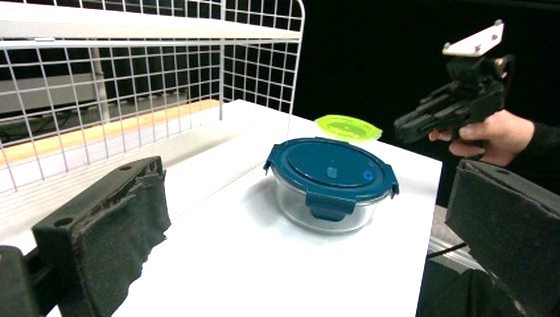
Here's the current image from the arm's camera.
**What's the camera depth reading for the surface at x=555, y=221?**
6.2 centimeters

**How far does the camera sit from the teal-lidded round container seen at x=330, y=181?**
30.0 centimeters

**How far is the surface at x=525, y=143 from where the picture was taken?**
37.0 centimeters

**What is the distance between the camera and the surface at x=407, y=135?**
36.1 centimeters

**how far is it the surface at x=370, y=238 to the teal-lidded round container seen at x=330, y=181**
9.4 centimeters

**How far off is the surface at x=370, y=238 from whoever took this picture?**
33.5 centimeters

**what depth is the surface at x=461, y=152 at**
40.8 centimeters

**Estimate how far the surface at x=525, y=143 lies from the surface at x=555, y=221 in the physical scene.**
40.5 centimeters

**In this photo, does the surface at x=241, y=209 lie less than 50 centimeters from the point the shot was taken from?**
yes

